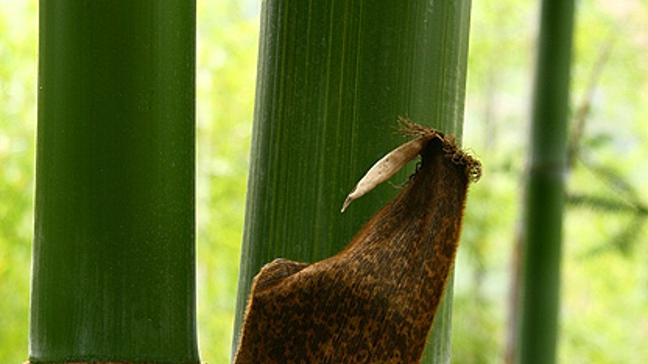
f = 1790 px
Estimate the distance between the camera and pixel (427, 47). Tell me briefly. It's roughly 0.905 metres from the lens.
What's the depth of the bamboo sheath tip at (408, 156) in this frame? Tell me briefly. The bamboo sheath tip at (408, 156) sits about 0.834 metres away.
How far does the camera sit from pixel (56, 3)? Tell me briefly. Estimated at 0.931 metres.
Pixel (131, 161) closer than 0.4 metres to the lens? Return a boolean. False
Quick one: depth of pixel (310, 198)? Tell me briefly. It's about 0.908 metres away.
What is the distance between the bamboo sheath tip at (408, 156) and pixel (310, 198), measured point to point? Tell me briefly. About 0.087 metres.
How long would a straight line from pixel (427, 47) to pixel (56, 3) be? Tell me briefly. About 0.194 metres apart.
